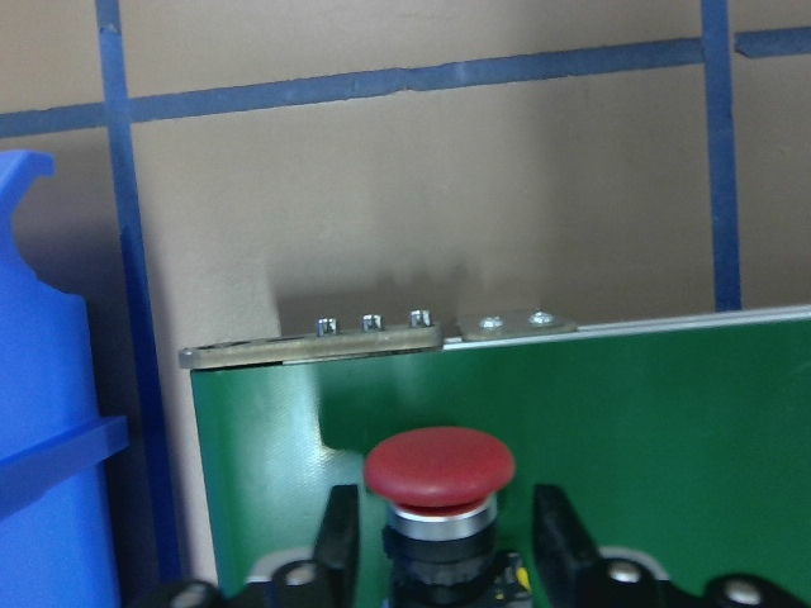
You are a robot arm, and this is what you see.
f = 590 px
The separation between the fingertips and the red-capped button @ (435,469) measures 2.2 centimeters.
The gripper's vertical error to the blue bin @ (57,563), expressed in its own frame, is 4.3 centimeters down.
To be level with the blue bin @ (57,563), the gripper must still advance 4.9 centimeters.
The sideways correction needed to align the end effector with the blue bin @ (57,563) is 14.2 centimeters to the left.
